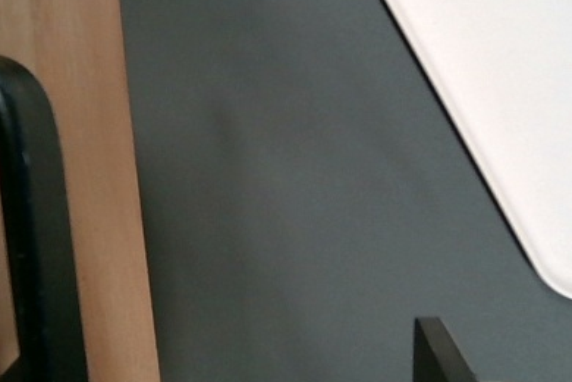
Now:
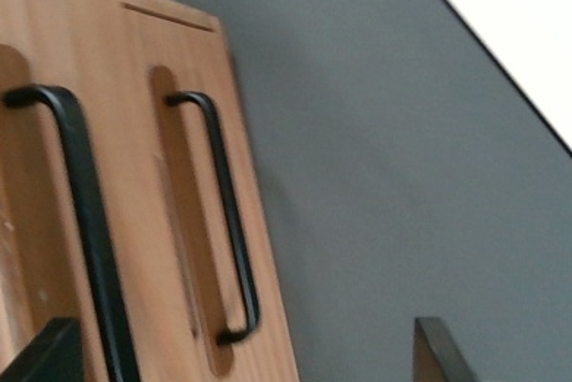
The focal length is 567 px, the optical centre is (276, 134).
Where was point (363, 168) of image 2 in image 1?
[259, 186]
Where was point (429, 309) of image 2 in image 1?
[312, 358]
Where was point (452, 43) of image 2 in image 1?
[384, 54]
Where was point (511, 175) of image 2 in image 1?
[428, 221]
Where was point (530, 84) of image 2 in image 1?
[466, 119]
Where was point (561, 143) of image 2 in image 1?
[489, 192]
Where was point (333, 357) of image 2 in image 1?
out of view
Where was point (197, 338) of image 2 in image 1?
out of view
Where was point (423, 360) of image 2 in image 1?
on the gripper
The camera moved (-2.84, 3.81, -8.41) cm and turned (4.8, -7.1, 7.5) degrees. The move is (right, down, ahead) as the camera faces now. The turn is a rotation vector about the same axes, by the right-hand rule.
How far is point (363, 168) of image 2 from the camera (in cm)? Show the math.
Match in image 1: (259, 186)
Lens distortion: small
With the camera's turn undone = (259, 186) rotated by (-4.8, 7.1, -7.5) degrees = (340, 232)
Disparity in y = 232 - 168 = 64 px
Pixels from centre = 232 - 134 = 98 px
Depth = (focal length * move down - pixels from centre * move ahead) / disparity = (567 * 3.81 - 98 * (-8.41)) / 64 = (2160.27 - (-824.18)) / 64 = 2984.45 / 64 = 46.6 cm
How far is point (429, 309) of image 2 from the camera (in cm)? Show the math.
Match in image 1: (312, 358)
Lens distortion: small
With the camera's turn undone = (312, 358) rotated by (-4.8, 7.1, -7.5) degrees = (420, 408)
Disparity in y = 408 - 309 = 99 px
Pixels from centre = 408 - 134 = 274 px
Depth = (focal length * move down - pixels from centre * move ahead) / disparity = (567 * 3.81 - 274 * (-8.41)) / 99 = (2160.27 - (-2304.34)) / 99 = 4464.61 / 99 = 45.1 cm
